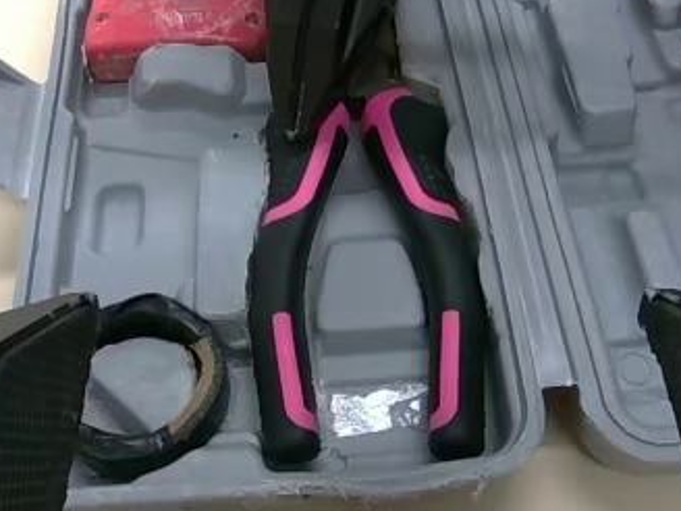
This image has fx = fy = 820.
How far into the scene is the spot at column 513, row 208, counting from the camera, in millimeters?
Looks like 210mm.
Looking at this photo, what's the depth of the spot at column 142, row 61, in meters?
0.240m.
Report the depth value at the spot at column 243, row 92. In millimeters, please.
The depth is 238mm.
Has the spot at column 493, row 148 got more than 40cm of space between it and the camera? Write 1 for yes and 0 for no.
0
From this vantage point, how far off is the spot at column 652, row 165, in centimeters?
21.6cm, roughly.
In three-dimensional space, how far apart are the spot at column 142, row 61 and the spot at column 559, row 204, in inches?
I get 5.0in.
